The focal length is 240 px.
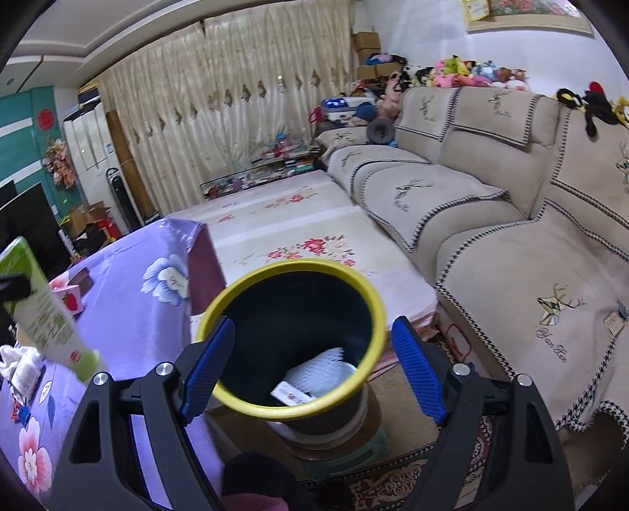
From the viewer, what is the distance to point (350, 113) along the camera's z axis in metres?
1.918

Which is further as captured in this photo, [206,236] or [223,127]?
[223,127]

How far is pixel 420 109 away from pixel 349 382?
1.859 metres

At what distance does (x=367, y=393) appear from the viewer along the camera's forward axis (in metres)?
0.407

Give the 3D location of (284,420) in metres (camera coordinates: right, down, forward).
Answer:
(-0.027, 0.148, 0.181)

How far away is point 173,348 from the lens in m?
0.225

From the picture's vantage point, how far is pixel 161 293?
0.936 feet

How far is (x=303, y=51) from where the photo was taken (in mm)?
1973

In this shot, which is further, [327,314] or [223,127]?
[223,127]

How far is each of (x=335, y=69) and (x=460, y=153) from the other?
1.913 meters

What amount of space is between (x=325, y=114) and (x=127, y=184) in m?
2.275

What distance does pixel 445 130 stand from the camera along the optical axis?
1.243 m

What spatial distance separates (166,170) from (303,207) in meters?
1.923

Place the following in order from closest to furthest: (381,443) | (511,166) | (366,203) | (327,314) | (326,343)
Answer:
1. (327,314)
2. (326,343)
3. (381,443)
4. (511,166)
5. (366,203)

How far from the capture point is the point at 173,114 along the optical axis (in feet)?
6.769

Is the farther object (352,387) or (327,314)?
(327,314)

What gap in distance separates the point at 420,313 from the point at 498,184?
2.470 ft

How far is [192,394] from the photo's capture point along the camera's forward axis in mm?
64

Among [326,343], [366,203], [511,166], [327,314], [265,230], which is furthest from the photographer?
[265,230]

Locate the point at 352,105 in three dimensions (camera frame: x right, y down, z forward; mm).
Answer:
(342, -1358, 1877)

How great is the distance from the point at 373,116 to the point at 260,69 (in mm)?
1377

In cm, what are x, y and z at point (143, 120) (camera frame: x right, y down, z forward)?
(-196.1, -157.1, 195.9)

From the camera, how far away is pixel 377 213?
1.157 m
